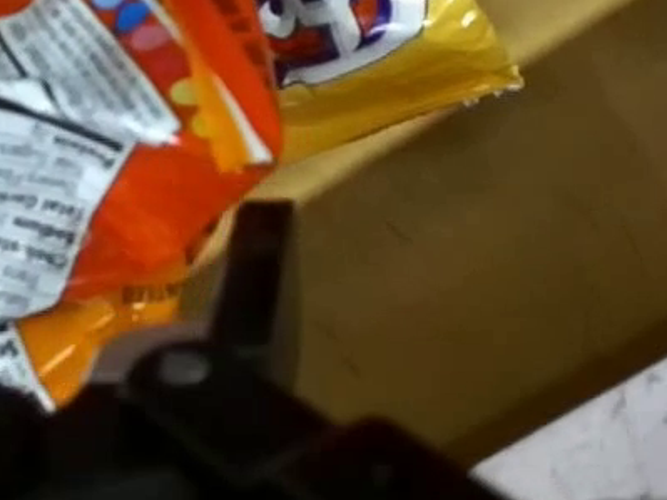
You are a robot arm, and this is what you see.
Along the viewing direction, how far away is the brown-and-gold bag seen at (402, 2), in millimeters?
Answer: 232 millimeters.
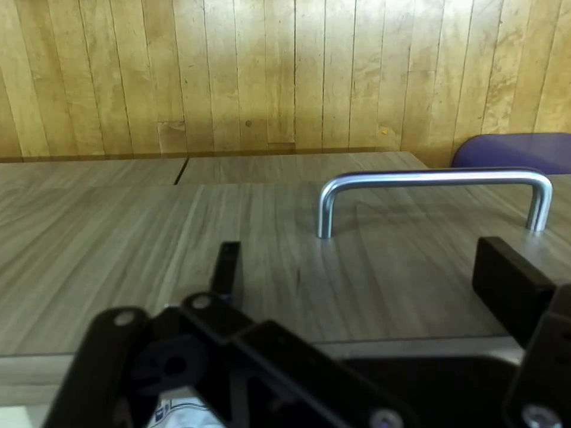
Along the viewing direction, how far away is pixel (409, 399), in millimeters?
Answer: 85 millimeters.
